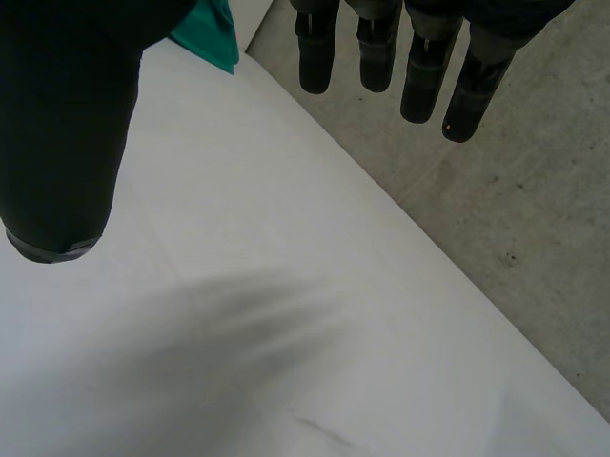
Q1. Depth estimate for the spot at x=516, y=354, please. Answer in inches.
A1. ~20.5 in

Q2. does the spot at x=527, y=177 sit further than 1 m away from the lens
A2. no

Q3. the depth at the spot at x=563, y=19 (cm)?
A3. ~56.8 cm

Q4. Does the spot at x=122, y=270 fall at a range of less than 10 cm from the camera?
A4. no

